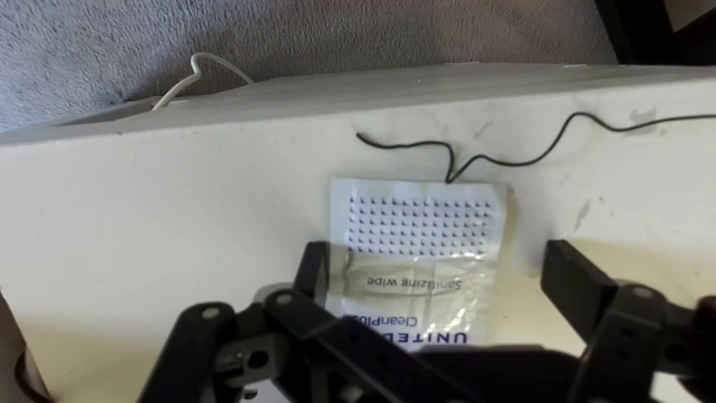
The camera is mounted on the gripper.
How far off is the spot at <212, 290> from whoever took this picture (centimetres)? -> 16.1 centimetres.
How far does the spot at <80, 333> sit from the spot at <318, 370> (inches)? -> 5.0 inches.
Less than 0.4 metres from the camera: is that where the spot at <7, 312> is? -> Yes.
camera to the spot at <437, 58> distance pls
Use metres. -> 0.768 metres.
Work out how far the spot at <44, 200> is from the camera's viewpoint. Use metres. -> 0.146 metres.
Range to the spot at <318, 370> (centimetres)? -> 9.4 centimetres.
